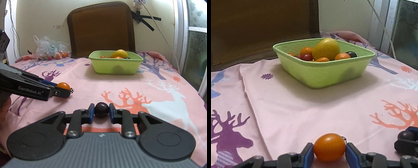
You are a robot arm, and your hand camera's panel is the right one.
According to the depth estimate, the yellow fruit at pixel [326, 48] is 318 mm from the camera.
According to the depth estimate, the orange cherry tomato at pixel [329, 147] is 129 mm from the camera.
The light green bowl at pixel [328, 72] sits 248 mm from the camera.
